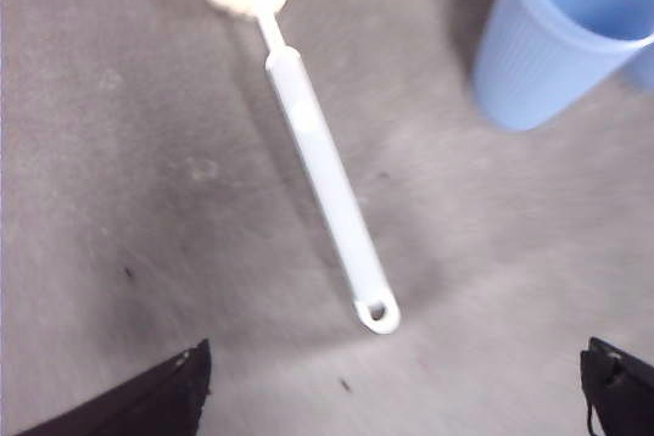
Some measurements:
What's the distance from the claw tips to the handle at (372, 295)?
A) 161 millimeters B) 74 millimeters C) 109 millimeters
A) 161 millimeters

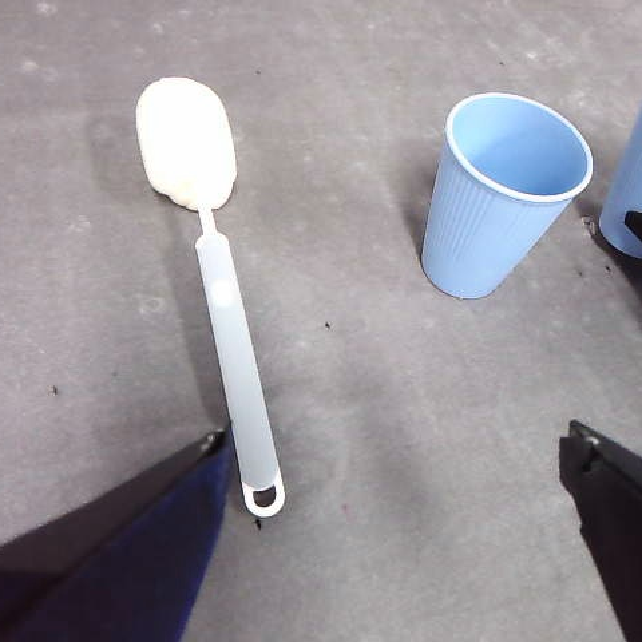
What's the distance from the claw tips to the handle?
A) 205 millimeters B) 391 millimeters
A) 205 millimeters

